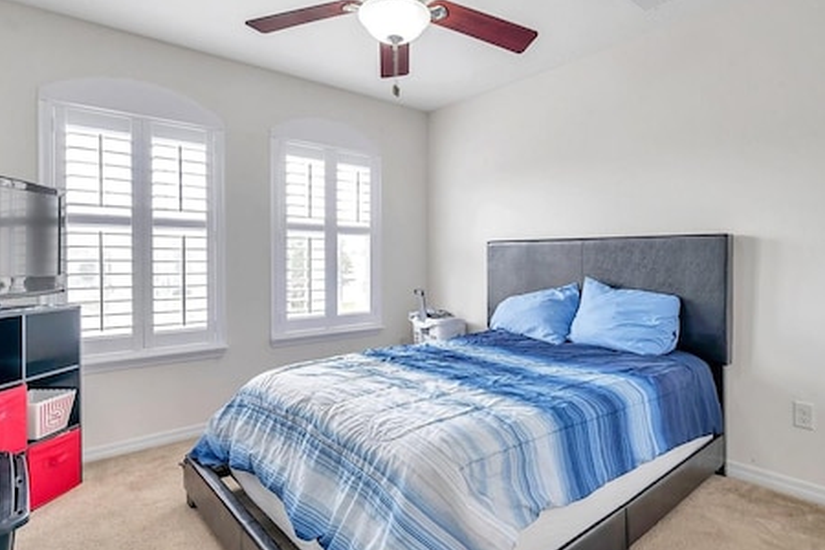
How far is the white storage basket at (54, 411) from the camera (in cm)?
257.0
